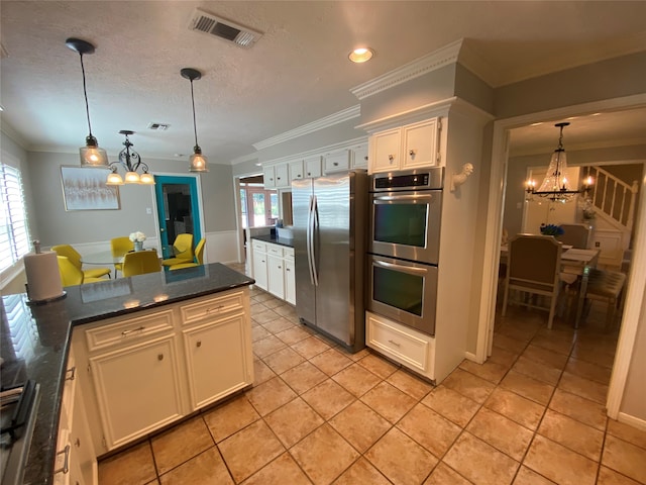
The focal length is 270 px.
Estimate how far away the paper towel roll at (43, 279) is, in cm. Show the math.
Opposite edges: (41, 252), (48, 300)
Physical size ≈ 28.9 cm
Size in pixels = √((48 − 41)² + (300 − 252)²) = 49 px
Depth = focal length × physical size / size in pixels = 270 × 28.9 / 49 = 159.2 cm
